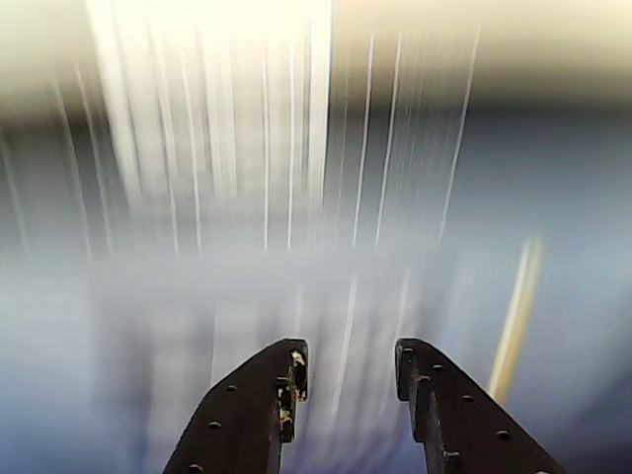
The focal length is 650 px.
> So is pixel (285, 209) further from the camera than 0.34 metres, would you say?
no
> Find the depth of pixel (493, 118). I need it in meters.
0.215 metres
> How far does the camera sit from pixel (353, 73)? I need it in meters.
0.200 metres
> If I'm looking through this camera, how far away is pixel (359, 144)? I need it in meters.
0.215 metres
> What's the camera depth reading for pixel (160, 168)? I need it in meters.
0.212 metres
> how far between pixel (339, 127) and pixel (353, 73)
I need it in meters.
0.019 metres
